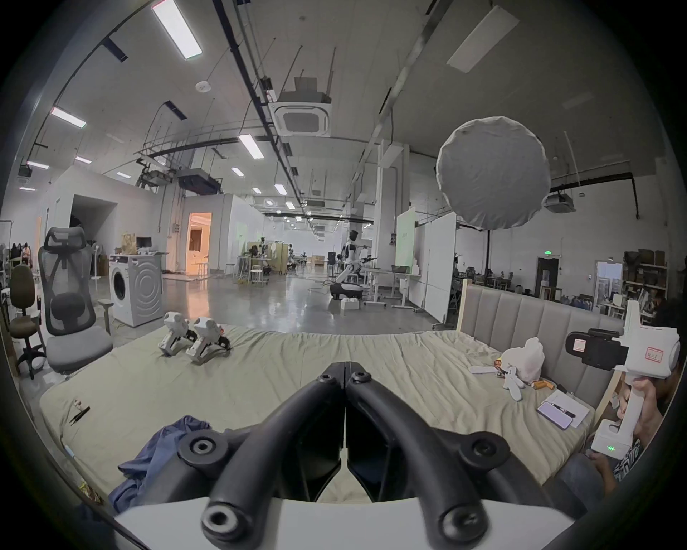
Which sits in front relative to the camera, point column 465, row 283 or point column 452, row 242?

point column 465, row 283

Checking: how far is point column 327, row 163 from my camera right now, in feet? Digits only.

24.1

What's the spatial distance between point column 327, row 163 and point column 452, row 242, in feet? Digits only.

21.3

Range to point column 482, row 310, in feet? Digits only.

3.6

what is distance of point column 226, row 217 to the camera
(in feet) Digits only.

20.0

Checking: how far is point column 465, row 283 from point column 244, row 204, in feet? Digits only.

25.2

